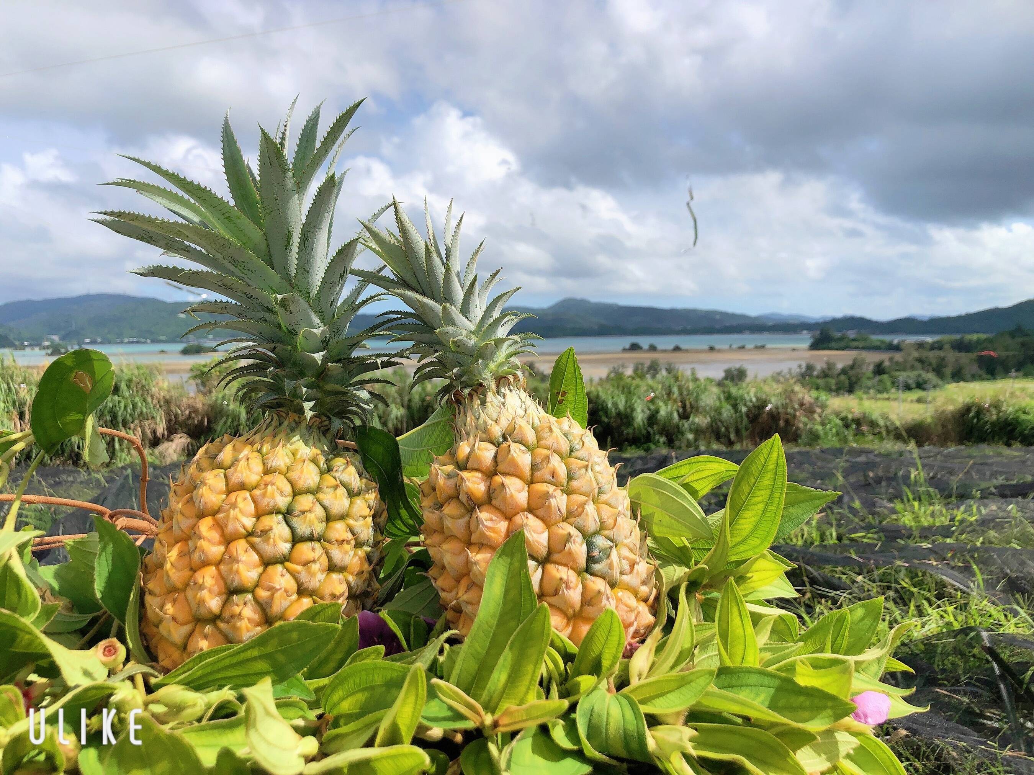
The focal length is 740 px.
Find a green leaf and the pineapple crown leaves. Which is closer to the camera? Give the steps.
Green leaf: pixel (256, 657), depth ≈ 35.9 cm
Pineapple crown leaves: pixel (270, 267), depth ≈ 46.7 cm
Comparison: 35.9 < 46.7
Closer: green leaf
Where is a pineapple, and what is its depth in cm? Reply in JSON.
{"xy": [284, 371], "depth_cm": 45.4}
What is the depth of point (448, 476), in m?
0.426
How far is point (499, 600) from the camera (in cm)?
35.5
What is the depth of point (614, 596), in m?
0.422
